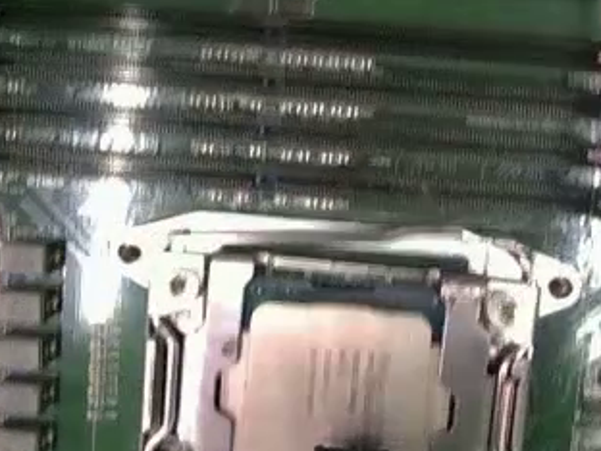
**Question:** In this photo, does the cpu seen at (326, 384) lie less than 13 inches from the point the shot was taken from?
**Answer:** yes

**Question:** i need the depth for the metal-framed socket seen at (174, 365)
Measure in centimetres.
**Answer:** 17.0 centimetres

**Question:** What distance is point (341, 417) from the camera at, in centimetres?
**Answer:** 16.7 centimetres

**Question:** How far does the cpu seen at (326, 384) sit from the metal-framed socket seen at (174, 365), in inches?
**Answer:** 1.3 inches

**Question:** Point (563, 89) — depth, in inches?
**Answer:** 6.3 inches

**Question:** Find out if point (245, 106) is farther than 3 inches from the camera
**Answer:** yes

